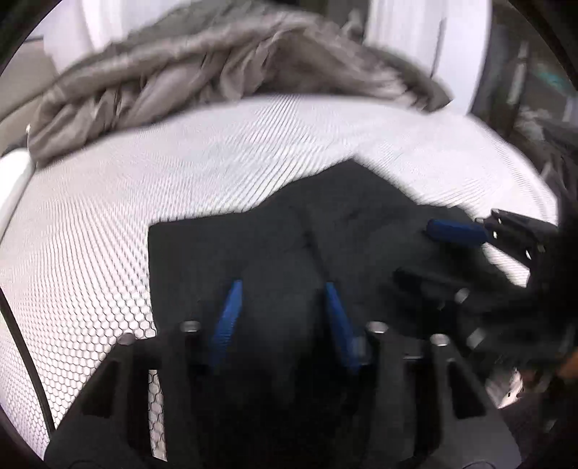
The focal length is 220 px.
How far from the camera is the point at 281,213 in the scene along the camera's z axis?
0.18m

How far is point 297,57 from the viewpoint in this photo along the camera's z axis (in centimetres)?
50.2

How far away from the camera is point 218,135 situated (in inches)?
14.90

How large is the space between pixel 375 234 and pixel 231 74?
1.768 ft

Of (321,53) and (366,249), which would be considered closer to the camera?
(366,249)

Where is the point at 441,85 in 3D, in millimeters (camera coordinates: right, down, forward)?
(663, -605, 613)

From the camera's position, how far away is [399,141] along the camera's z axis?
1.331 feet

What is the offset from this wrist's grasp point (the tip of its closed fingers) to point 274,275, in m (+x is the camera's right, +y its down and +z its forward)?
(-0.006, -0.005, 0.017)

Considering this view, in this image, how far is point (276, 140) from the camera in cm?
36.7

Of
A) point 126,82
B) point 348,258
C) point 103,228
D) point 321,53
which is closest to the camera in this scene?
point 348,258

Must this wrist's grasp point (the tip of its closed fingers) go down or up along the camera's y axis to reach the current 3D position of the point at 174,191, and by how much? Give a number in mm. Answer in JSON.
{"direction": "up", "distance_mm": 86}

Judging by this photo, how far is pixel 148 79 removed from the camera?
1.183 ft

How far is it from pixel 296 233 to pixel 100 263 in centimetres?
21.2

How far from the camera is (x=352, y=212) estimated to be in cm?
19.0

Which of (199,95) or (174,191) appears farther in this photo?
(199,95)

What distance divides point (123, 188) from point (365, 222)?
1.082 feet

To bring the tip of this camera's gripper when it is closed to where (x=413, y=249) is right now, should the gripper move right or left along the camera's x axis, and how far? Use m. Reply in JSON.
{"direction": "right", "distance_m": 0.107}

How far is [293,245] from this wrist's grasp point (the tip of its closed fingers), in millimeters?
42

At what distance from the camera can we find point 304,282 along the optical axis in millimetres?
144

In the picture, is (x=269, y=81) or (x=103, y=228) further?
(x=269, y=81)

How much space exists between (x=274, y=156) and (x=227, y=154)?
0.07 m

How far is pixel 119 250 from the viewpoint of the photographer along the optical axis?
198 mm

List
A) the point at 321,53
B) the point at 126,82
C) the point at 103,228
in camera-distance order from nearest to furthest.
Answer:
the point at 103,228 → the point at 126,82 → the point at 321,53

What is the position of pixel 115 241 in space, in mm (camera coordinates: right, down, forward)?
(-193, 13, 206)

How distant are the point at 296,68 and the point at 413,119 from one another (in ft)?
1.27

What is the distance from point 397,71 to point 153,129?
84.7 cm

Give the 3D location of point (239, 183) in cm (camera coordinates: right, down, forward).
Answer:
(-5.6, -6.1, 28.5)
